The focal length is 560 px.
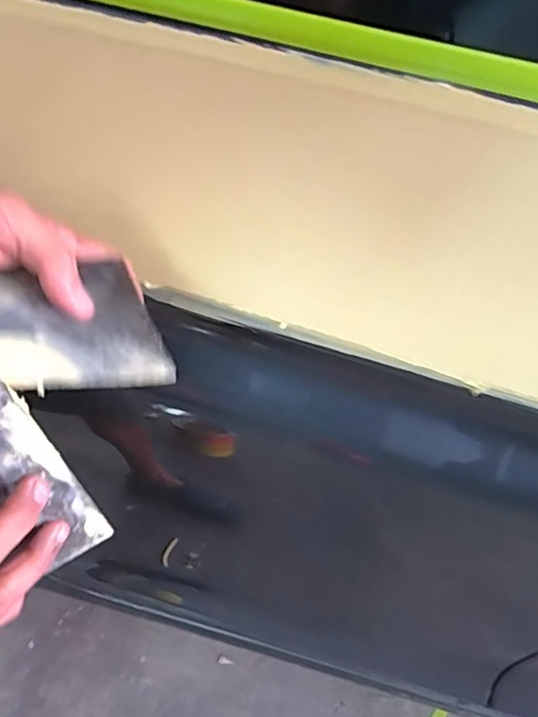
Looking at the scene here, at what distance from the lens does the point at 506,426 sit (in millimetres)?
408

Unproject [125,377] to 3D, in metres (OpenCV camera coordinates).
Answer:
(-0.076, 0.010, 0.291)

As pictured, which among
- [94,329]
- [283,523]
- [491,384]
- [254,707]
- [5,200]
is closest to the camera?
[5,200]

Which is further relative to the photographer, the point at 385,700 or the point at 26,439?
the point at 385,700

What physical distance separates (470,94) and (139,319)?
0.223 meters

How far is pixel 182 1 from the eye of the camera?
1.114 ft

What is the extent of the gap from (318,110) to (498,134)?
0.332ft

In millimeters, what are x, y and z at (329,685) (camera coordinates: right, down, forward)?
(108, 586, 999)

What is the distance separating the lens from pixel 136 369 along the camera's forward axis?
29.5 cm

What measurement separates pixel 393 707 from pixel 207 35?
1065 mm

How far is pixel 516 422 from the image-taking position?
40.5cm

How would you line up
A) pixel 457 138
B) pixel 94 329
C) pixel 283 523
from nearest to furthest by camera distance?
pixel 94 329 < pixel 457 138 < pixel 283 523

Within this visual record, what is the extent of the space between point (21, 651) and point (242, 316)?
35.68 inches

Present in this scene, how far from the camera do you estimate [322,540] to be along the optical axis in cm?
76.5

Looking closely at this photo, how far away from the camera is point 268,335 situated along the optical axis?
16.16 inches

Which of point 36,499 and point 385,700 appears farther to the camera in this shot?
point 385,700

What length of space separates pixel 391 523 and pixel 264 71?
568 millimetres

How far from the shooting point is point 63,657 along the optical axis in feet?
3.201

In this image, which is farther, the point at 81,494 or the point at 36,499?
the point at 81,494

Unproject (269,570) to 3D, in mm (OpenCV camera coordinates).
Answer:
(0, 295, 773)

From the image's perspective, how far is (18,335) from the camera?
0.912ft

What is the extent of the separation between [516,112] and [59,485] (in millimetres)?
328

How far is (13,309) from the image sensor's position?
0.939ft
